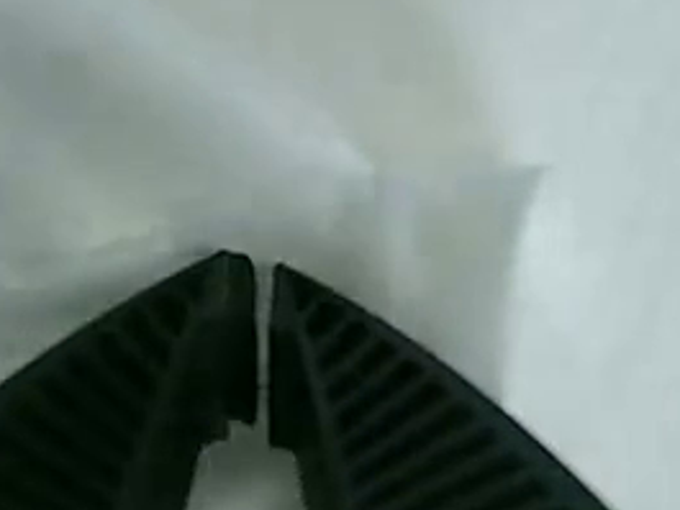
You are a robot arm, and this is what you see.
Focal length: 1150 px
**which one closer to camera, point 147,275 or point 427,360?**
Point 427,360

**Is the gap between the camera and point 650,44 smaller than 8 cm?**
No

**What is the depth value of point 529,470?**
About 10.0 cm

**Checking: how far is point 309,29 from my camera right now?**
About 14.8 cm

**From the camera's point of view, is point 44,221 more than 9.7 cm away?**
Yes

